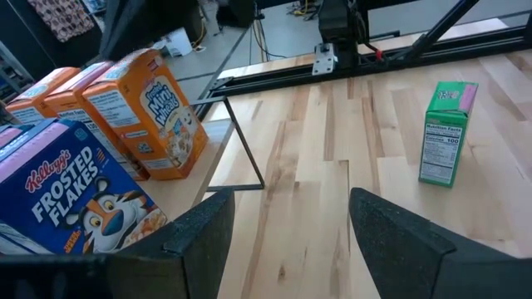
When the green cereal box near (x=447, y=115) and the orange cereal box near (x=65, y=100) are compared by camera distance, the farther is the green cereal box.
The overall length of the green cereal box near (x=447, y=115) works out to 135mm.
